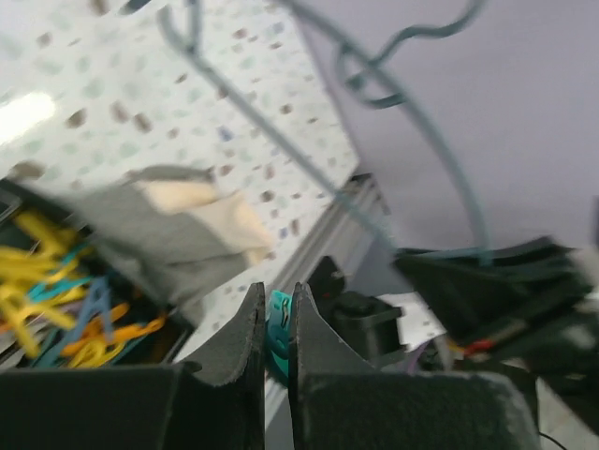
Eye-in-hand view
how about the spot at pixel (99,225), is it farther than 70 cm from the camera No.
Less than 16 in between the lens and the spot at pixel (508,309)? Yes.
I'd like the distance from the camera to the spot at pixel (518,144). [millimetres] 524 mm.
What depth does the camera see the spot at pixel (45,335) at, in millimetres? 284 mm.
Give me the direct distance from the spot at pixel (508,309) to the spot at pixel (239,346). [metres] 0.240 m.
